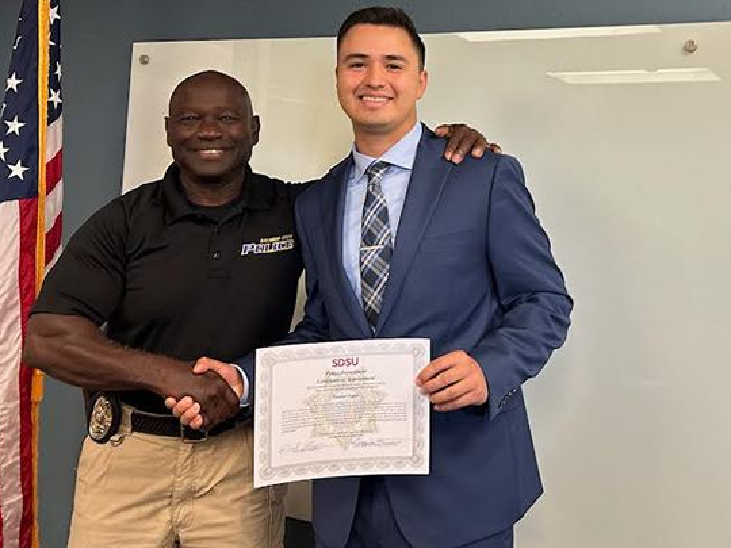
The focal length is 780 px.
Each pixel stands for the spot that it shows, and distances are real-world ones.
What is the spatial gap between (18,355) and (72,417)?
20.4 inches

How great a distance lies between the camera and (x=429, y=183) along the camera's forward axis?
55.0 inches

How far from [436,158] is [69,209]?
135 centimetres

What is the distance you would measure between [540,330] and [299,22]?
119 centimetres

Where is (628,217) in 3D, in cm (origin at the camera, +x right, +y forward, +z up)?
(59, 175, 13)

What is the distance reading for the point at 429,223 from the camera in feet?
4.48

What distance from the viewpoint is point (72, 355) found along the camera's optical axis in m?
1.46

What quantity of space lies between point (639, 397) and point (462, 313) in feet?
2.00

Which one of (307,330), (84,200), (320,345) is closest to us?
(320,345)

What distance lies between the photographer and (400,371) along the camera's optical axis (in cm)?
127

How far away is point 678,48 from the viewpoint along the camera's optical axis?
68.0 inches

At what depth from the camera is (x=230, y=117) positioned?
161 centimetres

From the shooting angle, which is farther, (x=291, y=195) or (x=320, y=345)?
(x=291, y=195)

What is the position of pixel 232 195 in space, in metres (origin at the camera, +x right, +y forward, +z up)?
(-0.28, 1.63, 0.16)

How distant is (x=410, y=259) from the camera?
1346 mm

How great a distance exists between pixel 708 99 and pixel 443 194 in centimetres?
73

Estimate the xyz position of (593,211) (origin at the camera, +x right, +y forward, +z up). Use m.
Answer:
(0.52, 1.78, 0.14)

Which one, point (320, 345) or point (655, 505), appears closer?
point (320, 345)

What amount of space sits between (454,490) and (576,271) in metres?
0.67

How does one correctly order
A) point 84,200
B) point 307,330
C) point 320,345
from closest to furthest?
point 320,345 → point 307,330 → point 84,200

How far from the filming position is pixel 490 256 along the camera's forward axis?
137 centimetres

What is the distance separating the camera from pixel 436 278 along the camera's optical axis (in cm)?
135
